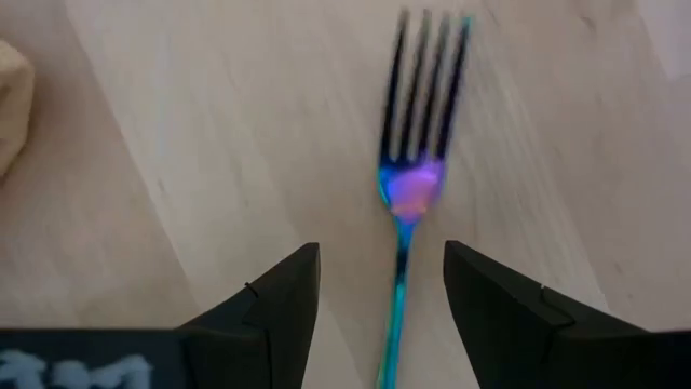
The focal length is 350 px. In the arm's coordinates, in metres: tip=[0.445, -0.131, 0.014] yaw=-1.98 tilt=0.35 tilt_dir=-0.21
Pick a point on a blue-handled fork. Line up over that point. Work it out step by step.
Blue-handled fork: pixel (402, 195)
Going straight down, the gripper lands at: (380, 246)
Offset right in the picture ~ 0.007 m
Offset up in the picture ~ 0.018 m
Picture right, in the arm's axes = (cos(yaw), sin(yaw)) = (cos(-1.98), sin(-1.98)) = (-0.398, -0.917)
Picture up, in the arm's axes = (-sin(yaw), cos(yaw)) = (0.917, -0.398)
Move = offset right * picture right + offset up * picture up = 0.007 * (-0.398, -0.917) + 0.018 * (0.917, -0.398) = (0.014, -0.014) m
Goal = tip + move = (0.445, -0.131) + (0.014, -0.014) = (0.459, -0.145) m
Distance to move = sqrt(0.014**2 + (-0.014)**2) = 0.01980 m
Lined up before the move (within 0.02 m)? 0.01980 < 0.02, so yes
